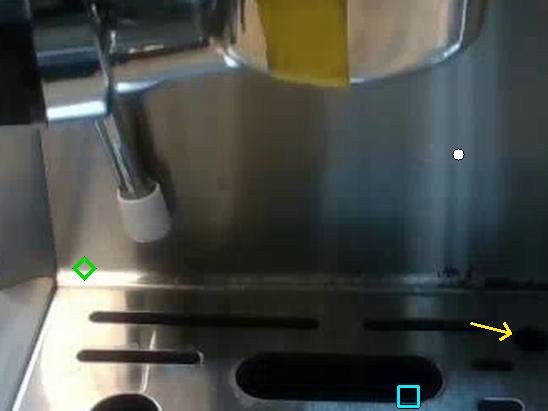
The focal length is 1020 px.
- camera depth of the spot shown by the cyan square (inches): 10.8
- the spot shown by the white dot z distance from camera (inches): 11.4
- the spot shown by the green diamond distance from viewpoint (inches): 12.7
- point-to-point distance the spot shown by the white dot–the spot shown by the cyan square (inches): 2.8
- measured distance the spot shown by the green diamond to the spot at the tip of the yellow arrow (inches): 5.2
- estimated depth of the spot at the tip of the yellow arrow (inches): 11.4
